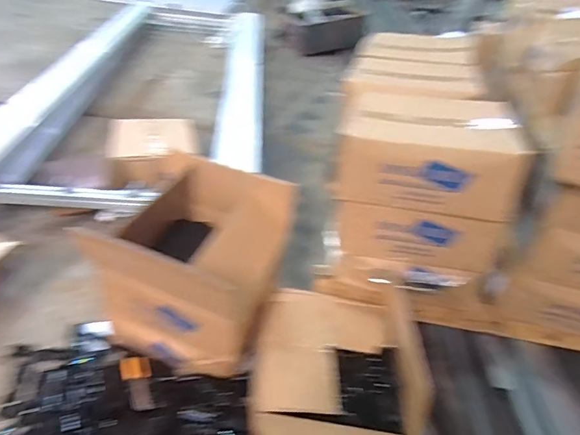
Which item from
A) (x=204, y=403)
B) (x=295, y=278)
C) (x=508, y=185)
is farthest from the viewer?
(x=295, y=278)

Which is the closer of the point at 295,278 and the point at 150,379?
the point at 150,379

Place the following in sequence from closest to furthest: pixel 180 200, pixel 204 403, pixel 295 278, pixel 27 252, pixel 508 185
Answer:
pixel 508 185 → pixel 204 403 → pixel 180 200 → pixel 27 252 → pixel 295 278

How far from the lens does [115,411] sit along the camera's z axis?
79.3cm

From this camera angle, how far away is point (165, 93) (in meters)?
2.29

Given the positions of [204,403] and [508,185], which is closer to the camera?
[508,185]

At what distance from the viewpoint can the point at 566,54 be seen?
3.222 feet

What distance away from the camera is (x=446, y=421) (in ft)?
3.04

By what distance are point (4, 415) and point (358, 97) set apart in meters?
0.99

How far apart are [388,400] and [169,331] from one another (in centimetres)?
45.4

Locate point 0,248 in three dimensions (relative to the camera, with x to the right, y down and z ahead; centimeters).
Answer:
(-67.5, 7.3, 97.0)

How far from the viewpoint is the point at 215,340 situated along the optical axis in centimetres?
81.3

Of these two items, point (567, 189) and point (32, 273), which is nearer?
point (567, 189)

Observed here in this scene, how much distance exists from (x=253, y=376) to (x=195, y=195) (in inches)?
15.90

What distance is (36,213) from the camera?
1361mm

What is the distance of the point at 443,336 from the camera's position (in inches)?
42.46

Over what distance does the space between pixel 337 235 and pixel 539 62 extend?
65.0 cm

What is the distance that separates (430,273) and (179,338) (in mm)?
534

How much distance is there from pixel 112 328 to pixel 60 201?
0.44 m

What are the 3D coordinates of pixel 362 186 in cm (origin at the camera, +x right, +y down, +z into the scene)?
(13.3, -5.9, 81.4)

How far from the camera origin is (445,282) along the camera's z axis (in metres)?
0.92

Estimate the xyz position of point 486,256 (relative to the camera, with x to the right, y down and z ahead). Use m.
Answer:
(0.402, 0.080, 0.911)

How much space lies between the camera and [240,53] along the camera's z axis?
2.12m
